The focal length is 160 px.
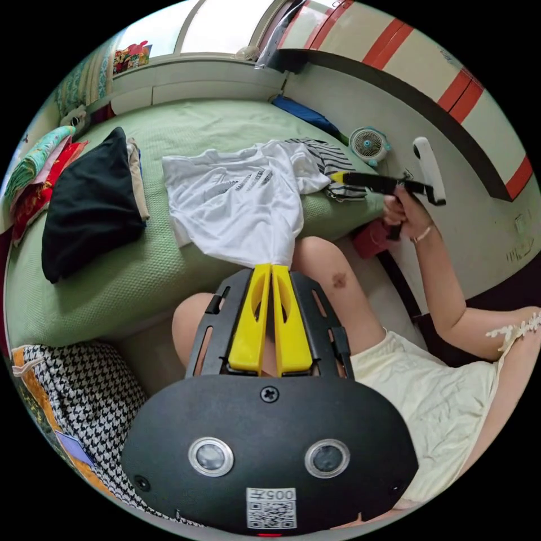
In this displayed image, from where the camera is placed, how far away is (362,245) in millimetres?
1205

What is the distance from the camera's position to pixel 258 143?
0.555 m

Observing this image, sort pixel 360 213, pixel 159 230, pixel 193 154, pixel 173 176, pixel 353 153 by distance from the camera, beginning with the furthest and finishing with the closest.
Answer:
pixel 353 153
pixel 360 213
pixel 193 154
pixel 173 176
pixel 159 230

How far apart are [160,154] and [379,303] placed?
1.720 metres

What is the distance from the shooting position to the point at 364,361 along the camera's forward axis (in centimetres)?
29.8

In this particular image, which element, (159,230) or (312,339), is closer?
(312,339)

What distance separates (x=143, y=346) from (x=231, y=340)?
0.842 m

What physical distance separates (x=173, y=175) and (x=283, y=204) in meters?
0.359

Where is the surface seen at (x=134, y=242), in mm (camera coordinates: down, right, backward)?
(-77, -333, -290)

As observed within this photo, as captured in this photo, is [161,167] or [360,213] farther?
[360,213]

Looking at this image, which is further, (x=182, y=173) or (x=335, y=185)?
(x=335, y=185)

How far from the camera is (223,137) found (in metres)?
0.527

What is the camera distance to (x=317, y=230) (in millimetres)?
516

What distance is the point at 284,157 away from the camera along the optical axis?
0.525 meters

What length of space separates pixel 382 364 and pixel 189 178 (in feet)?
2.404

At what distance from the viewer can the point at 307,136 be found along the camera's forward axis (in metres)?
0.795

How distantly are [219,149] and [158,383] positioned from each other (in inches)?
41.93

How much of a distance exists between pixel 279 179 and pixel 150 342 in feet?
2.961

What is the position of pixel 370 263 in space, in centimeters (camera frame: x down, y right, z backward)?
(-10.3, 92.3, -132.1)

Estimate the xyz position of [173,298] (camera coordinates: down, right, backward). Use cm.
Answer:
(5.9, -23.8, -33.4)

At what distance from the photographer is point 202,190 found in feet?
1.283

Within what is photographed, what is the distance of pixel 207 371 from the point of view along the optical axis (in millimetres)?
57

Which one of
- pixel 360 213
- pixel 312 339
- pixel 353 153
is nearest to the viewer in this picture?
pixel 312 339
